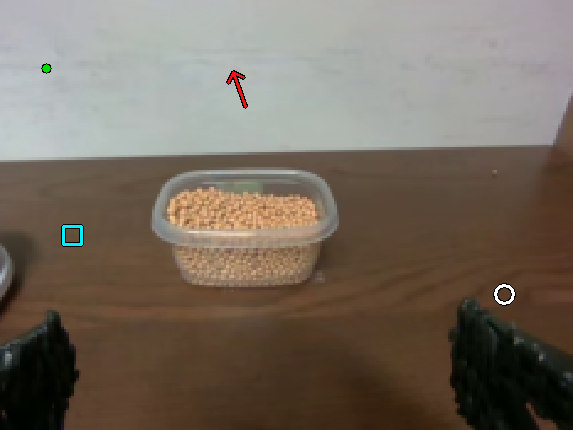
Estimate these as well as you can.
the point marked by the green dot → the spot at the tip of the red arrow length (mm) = 258
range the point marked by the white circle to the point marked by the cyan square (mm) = 436
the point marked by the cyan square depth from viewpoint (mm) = 409
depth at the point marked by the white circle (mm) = 362
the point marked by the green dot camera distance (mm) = 505
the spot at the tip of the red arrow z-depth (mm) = 545
